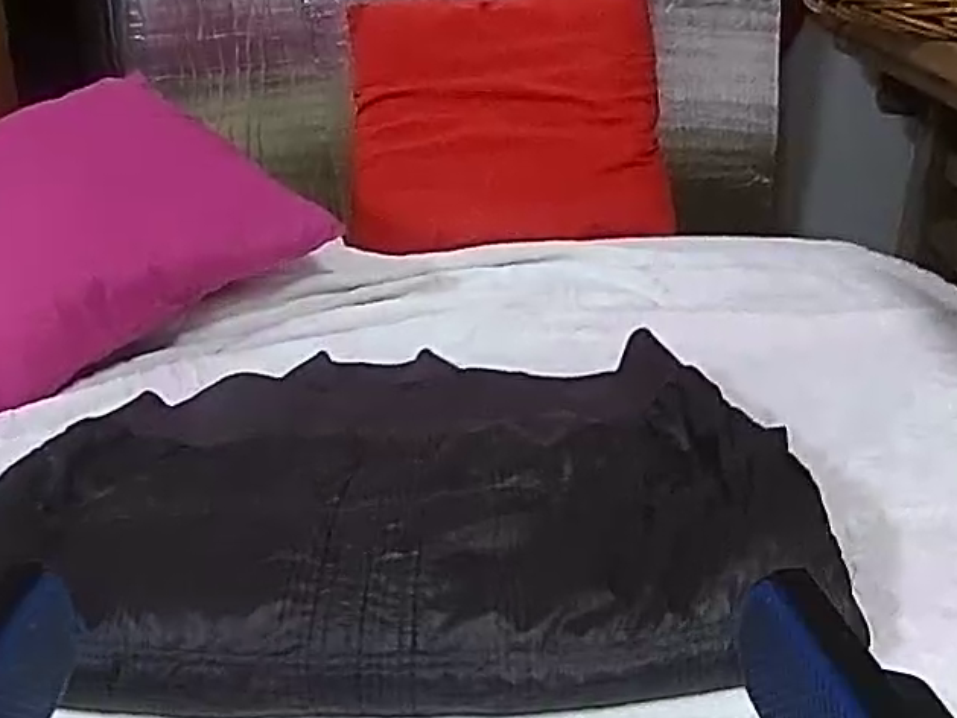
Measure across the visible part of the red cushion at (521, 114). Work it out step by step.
Real size ≈ 40.9 cm
Opposite edges: (351, 127), (659, 104)
Size in the image = sqrt((659 - 351)^2 + (127 - 104)^2) = 309 px
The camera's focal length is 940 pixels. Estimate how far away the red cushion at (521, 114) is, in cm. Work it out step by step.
Distance from the camera = focal length * real size / size in the image = 940 * 40.9 / 309 = 124.4 cm
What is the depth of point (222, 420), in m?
0.69
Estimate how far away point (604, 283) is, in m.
0.94
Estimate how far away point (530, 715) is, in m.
0.45
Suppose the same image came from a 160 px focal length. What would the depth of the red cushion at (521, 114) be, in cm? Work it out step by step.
Distance from the camera = focal length * real size / size in the image = 160 * 40.9 / 309 = 21.2 cm
